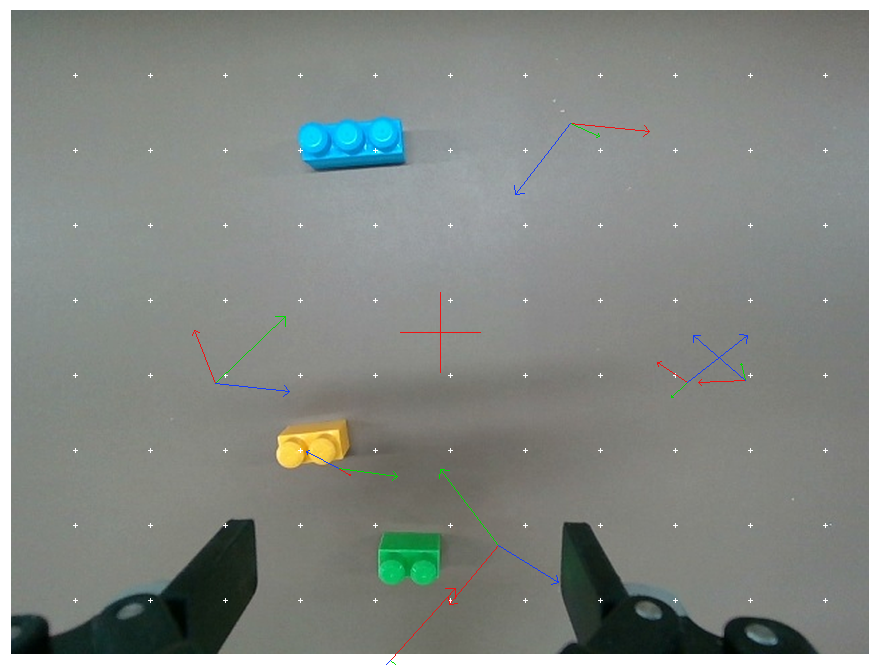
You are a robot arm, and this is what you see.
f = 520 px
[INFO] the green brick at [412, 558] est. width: 6.4 cm.
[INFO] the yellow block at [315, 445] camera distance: 50.0 cm.
